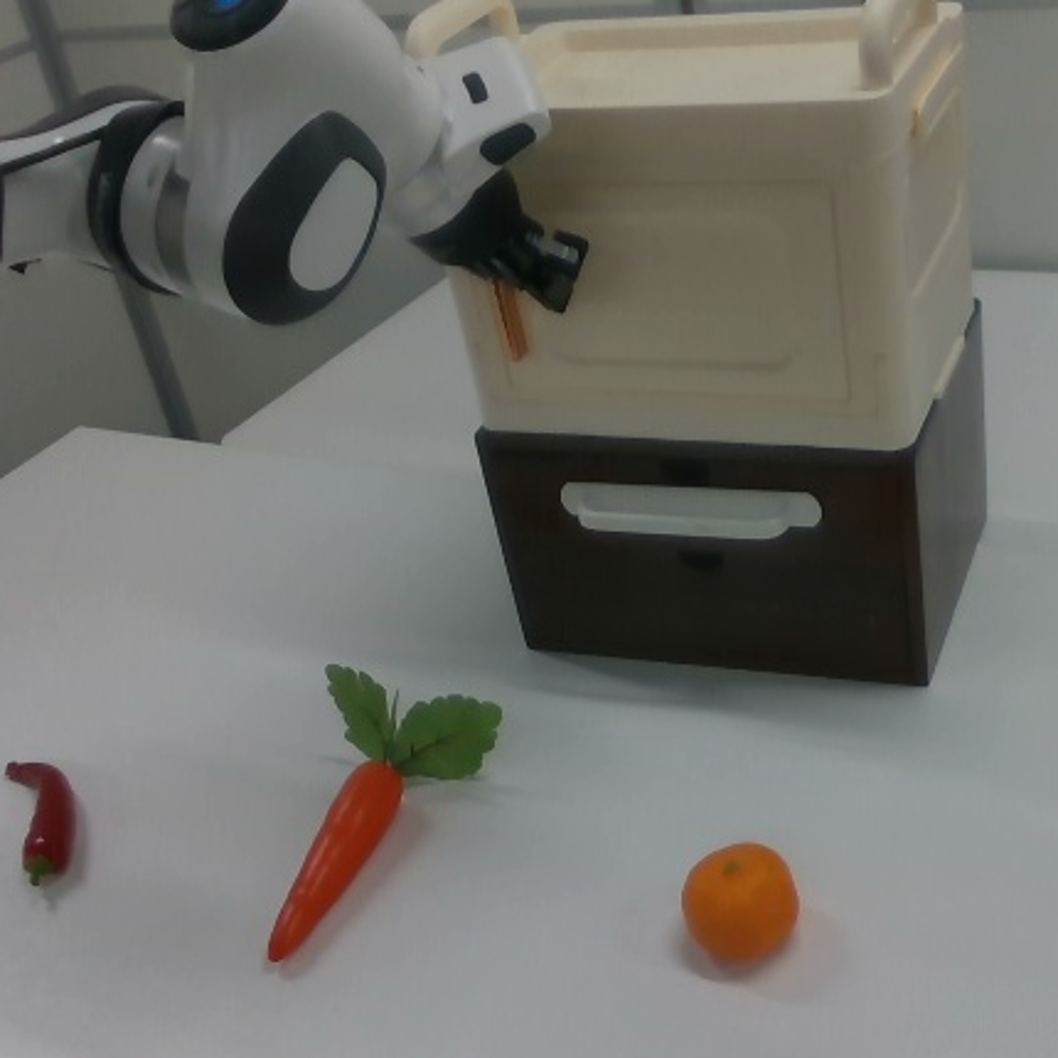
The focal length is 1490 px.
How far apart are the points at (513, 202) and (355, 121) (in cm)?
15.8
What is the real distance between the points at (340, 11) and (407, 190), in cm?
11.4
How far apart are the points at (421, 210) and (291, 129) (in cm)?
12.0
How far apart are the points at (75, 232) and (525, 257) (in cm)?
27.4
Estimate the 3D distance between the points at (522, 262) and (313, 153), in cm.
22.8
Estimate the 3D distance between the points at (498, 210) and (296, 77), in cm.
18.8
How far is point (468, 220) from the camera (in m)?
0.89
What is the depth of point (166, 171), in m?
0.76
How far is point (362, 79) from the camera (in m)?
0.77
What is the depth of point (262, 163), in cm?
74.4
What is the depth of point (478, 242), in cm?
91.5
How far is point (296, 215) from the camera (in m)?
0.75
